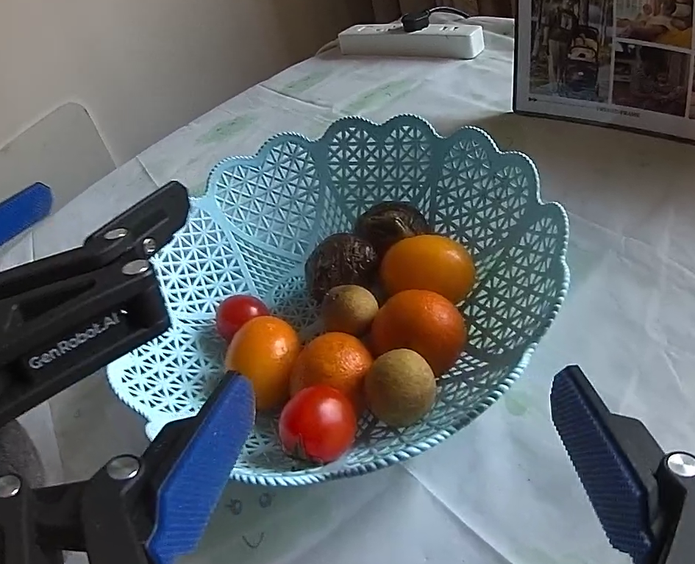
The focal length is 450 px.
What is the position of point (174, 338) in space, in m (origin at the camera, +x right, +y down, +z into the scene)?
(-0.091, 0.030, 0.224)

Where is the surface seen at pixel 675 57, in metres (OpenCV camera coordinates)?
(0.242, -0.168, 0.243)

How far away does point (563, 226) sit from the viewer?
6.52 inches

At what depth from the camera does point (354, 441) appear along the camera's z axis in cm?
16.6

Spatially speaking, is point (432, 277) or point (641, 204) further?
point (641, 204)

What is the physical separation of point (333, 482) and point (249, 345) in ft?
0.225

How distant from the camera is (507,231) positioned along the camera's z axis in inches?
8.28

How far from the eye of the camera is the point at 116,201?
408 mm

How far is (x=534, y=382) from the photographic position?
185 mm

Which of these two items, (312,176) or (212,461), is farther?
(312,176)

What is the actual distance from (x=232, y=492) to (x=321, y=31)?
34.39 inches

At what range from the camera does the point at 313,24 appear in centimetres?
80.4

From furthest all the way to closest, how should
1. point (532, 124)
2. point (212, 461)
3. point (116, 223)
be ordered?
1. point (532, 124)
2. point (116, 223)
3. point (212, 461)

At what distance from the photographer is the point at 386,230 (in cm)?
23.3

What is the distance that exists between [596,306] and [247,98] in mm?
455

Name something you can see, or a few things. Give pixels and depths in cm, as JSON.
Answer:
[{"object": "light-blue lattice basket", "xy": [466, 179], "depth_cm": 23.8}, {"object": "photo calendar card", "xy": [682, 57], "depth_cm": 23.9}, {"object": "white power strip", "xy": [410, 39], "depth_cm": 47.2}]

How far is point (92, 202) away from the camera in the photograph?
427 mm

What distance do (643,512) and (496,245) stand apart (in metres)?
0.170
